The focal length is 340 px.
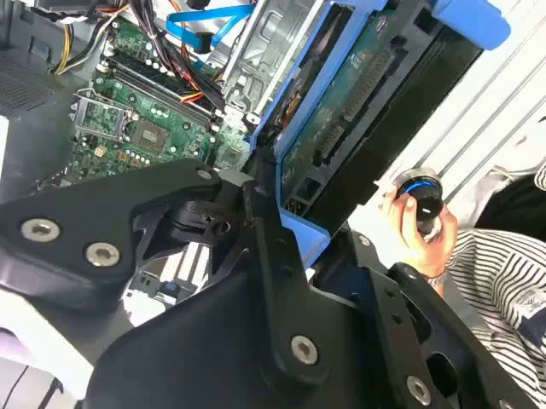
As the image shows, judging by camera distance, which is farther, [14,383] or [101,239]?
[14,383]

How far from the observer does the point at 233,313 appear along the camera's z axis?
0.234 ft

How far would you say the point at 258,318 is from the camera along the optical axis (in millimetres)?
69

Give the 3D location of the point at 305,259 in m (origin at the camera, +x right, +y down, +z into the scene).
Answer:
(0.013, 0.021, 0.124)

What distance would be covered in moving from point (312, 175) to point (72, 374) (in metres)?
0.085

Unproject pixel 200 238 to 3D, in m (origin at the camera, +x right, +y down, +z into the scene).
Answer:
(-0.022, 0.011, 0.106)

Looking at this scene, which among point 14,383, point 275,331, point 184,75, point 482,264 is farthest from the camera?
point 14,383

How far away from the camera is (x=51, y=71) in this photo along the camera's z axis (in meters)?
0.404

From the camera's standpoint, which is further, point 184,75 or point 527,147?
point 527,147

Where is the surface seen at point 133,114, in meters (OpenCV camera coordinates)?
(-0.180, -0.116, 0.441)

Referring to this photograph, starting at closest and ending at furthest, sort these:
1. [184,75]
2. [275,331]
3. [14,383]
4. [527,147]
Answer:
[275,331]
[184,75]
[527,147]
[14,383]

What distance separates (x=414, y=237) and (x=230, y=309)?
0.446 meters

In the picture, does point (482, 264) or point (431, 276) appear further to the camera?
point (482, 264)

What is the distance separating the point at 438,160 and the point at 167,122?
382 mm

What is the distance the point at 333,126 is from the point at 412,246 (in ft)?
1.365

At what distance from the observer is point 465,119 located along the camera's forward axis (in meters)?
0.454

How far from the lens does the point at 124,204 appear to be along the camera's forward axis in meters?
0.080

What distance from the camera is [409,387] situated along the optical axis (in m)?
0.065

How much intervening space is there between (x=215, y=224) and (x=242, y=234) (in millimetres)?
12

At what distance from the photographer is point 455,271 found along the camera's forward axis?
0.807 m

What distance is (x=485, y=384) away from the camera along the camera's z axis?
0.080m

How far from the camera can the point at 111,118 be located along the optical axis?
445 millimetres

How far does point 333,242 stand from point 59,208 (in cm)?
9.0
